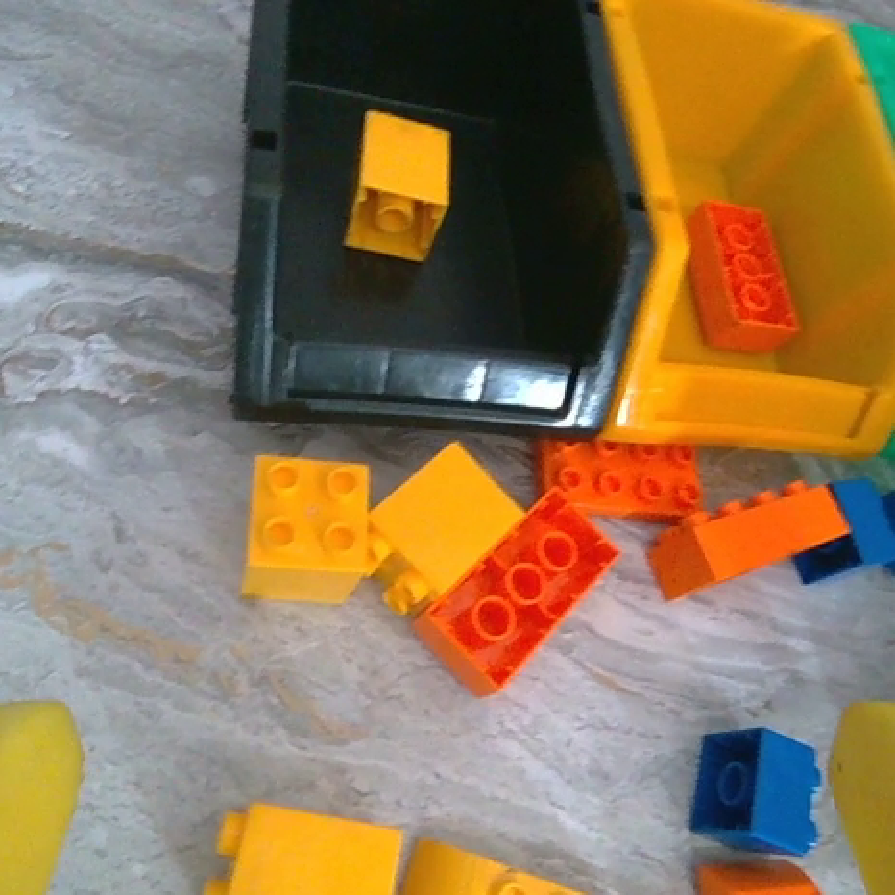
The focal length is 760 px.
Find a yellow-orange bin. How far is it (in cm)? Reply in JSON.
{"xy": [780, 406], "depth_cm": 27.0}
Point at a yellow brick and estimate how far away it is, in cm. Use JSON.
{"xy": [394, 183], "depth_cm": 26.3}
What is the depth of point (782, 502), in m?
0.264
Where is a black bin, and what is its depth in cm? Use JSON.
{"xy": [266, 231], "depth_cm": 19.8}
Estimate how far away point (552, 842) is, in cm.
22.6
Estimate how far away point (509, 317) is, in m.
0.296
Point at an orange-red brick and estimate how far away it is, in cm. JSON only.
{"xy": [742, 271], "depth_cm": 31.5}
